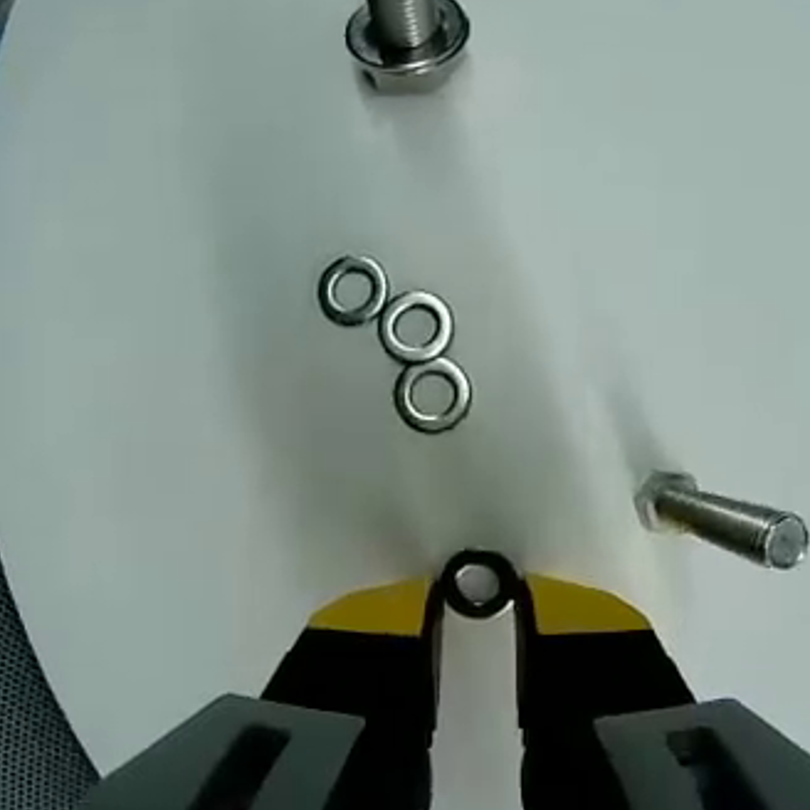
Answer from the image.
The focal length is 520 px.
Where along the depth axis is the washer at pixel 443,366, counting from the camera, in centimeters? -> 13.1
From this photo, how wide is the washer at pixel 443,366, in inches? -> 0.7
